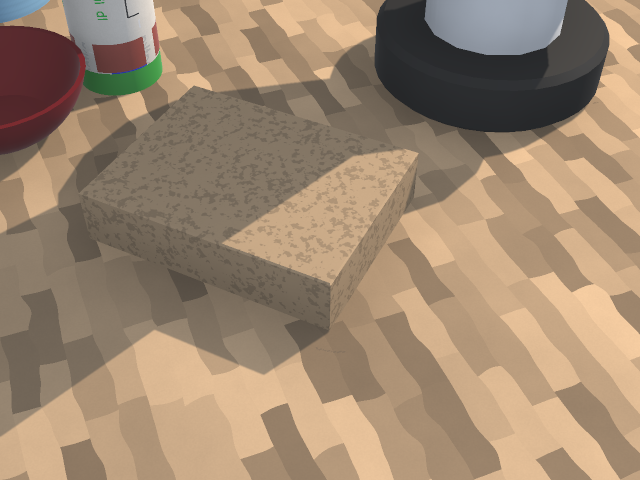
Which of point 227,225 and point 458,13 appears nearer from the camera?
point 227,225

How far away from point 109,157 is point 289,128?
10.5 cm

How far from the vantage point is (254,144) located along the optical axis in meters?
0.425

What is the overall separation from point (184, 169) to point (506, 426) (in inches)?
7.50

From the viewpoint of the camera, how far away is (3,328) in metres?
0.378

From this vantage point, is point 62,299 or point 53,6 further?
point 53,6

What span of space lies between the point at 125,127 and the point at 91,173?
43mm

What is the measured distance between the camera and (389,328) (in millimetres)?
380

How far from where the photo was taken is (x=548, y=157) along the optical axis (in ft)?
1.534

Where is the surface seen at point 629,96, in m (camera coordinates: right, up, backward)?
(0.186, 0.086, -0.510)

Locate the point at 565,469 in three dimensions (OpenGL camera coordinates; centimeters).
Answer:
(9.5, -8.9, -32.9)

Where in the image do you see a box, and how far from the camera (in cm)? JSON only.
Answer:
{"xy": [254, 202], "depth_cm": 39.3}

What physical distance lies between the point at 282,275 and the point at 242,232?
2.9cm

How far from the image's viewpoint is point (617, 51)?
54.6cm

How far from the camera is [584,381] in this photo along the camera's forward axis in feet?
1.178

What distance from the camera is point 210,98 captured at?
17.83 inches

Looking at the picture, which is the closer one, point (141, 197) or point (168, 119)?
point (141, 197)

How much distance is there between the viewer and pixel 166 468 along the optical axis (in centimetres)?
32.9
